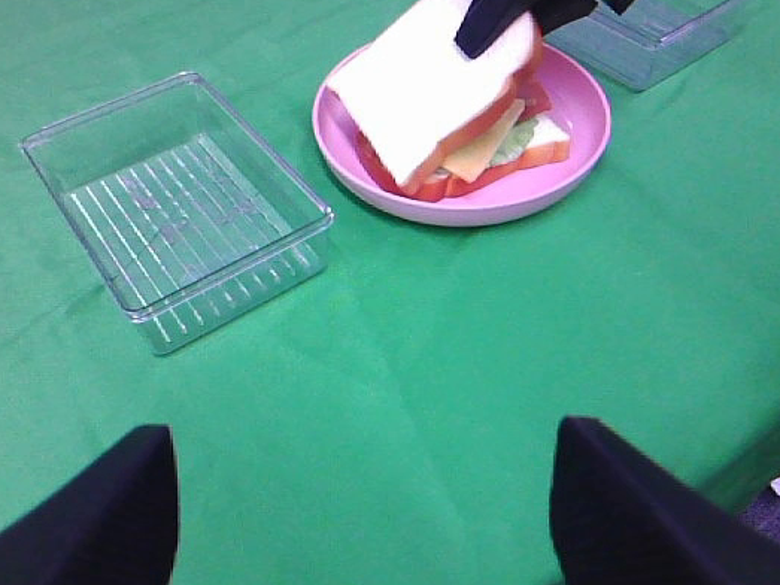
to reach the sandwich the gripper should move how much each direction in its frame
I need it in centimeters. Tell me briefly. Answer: Should be 6.0 cm right, 0.1 cm up and 36.8 cm forward.
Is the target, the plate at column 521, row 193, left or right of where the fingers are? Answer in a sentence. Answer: That's right.
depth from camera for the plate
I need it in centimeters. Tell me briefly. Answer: Roughly 50.2 cm.
